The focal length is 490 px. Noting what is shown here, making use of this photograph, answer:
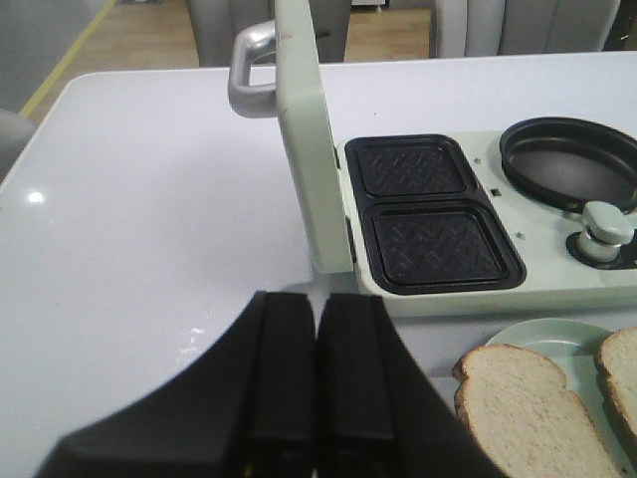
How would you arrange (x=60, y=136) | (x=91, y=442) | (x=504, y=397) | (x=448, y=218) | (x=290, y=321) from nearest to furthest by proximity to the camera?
(x=91, y=442)
(x=290, y=321)
(x=504, y=397)
(x=448, y=218)
(x=60, y=136)

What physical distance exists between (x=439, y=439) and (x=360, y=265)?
371 mm

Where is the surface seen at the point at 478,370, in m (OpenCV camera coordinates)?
(0.131, 0.127, 0.404)

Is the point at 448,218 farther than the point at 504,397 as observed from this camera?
Yes

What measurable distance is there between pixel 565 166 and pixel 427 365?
0.292 metres

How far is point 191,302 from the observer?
1.603ft

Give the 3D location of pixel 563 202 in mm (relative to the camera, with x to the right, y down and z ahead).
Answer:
(244, -14, 491)

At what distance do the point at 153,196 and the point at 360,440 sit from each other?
1.929 feet

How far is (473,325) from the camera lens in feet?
1.529

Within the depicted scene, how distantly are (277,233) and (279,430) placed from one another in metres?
0.492

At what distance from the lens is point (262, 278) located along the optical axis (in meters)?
0.511

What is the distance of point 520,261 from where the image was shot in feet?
1.453

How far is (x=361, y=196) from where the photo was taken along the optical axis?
51.8 cm

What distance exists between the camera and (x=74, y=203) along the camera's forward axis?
23.83 inches

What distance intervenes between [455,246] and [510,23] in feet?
3.612

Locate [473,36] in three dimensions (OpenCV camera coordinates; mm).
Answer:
(413, -484, 1320)

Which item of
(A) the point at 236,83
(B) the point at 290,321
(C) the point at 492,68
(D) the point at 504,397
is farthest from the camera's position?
(C) the point at 492,68

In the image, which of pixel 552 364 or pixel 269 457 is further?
pixel 552 364

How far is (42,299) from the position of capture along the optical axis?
0.492m

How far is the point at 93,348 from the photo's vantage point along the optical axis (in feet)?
1.476

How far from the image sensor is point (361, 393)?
0.261 ft

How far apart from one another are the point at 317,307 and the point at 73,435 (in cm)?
42.6

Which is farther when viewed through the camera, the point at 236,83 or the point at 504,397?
the point at 504,397
